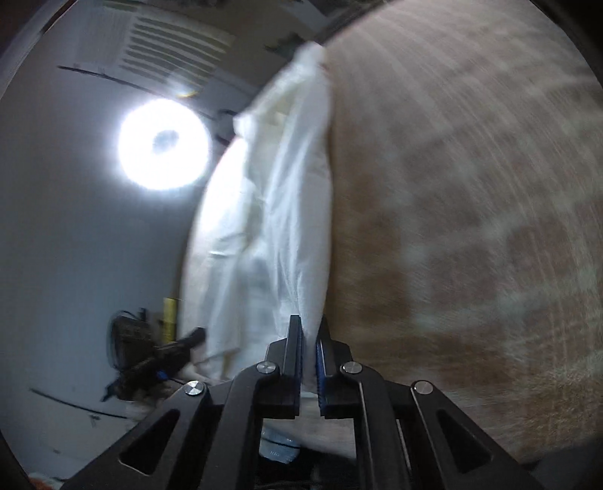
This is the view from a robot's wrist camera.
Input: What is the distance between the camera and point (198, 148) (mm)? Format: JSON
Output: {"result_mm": 654}
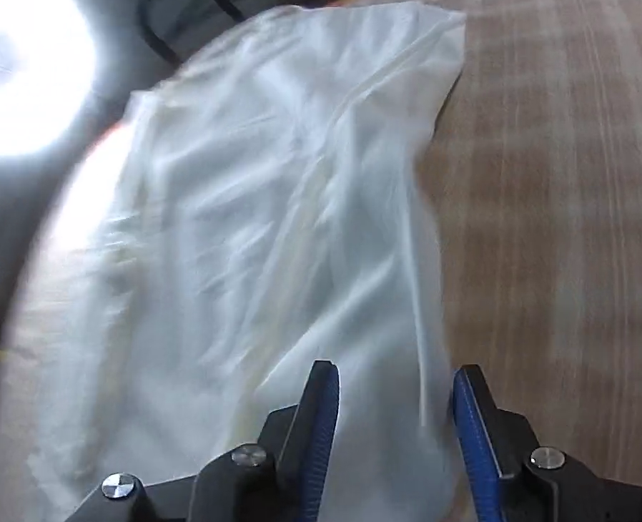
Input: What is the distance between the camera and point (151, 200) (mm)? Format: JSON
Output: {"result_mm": 327}
